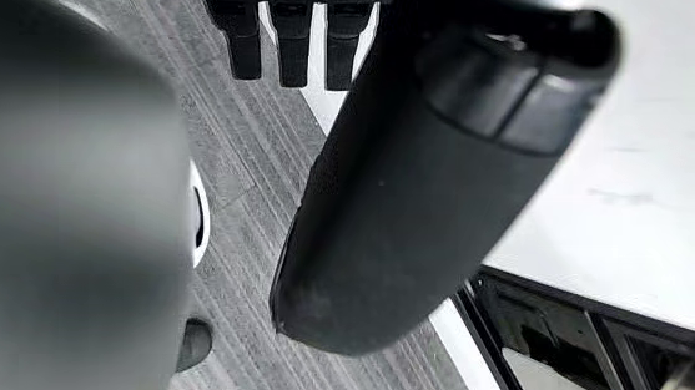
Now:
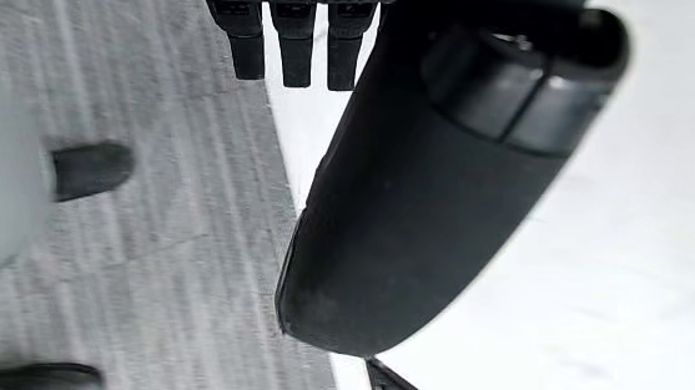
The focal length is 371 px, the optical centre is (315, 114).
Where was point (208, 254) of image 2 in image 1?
[264, 202]
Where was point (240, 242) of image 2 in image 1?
[288, 184]
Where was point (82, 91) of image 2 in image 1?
hidden
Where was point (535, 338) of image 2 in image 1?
[586, 190]
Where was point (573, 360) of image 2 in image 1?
[625, 200]
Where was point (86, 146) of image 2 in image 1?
hidden
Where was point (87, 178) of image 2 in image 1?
hidden
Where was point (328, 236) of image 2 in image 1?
on the gripper
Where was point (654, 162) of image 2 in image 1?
out of view
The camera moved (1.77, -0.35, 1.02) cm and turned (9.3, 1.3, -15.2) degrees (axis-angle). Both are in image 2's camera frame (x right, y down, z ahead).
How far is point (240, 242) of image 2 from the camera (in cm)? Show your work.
Match in image 1: (288, 184)
Lens distortion: small
With the camera's turn undone = (288, 184) rotated by (-9.3, -1.3, 15.2) degrees = (252, 237)
Parallax in x = 252 - 240 = 12 px
Pixels from centre = 252 - 315 = -63 px
Depth = (focal length * move right - pixels from centre * move ahead) / parallax = (371 * 1.77 - (-63) * 1.02) / 12 = (656.67 - (-64.26)) / 12 = 720.93 / 12 = 60.1 cm
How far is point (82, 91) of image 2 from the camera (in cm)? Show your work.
Match in image 1: hidden, so can't triangulate
Estimated depth ~ 54.0 cm
